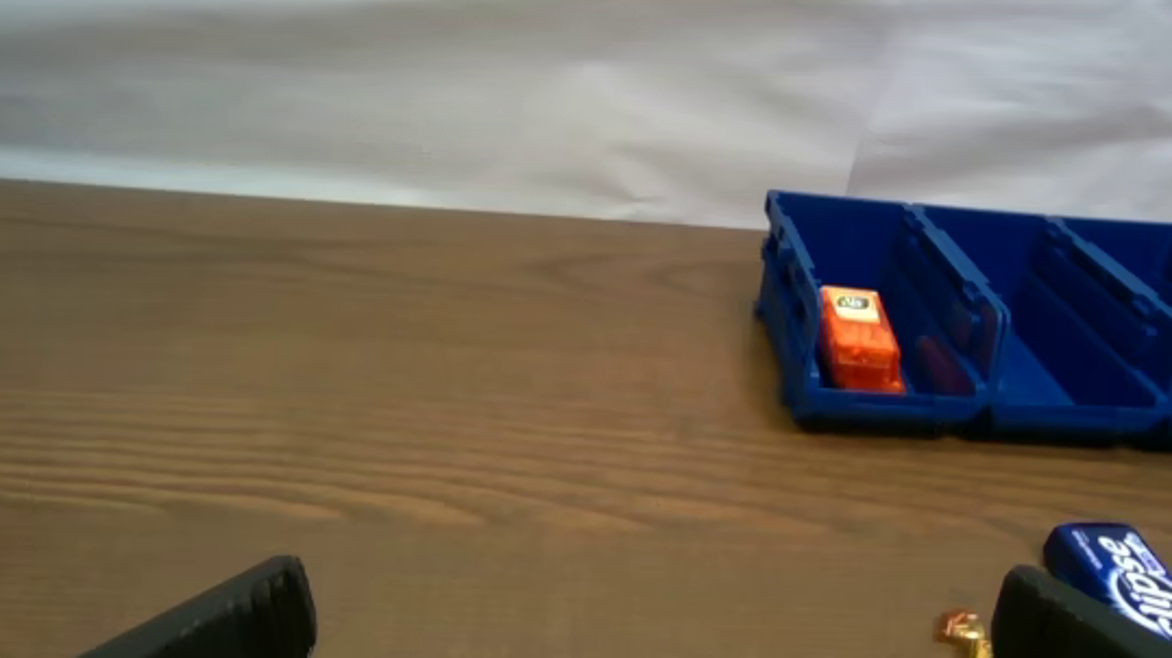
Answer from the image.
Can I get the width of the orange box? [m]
approximately 0.042 m
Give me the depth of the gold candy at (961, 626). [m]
approximately 0.287 m
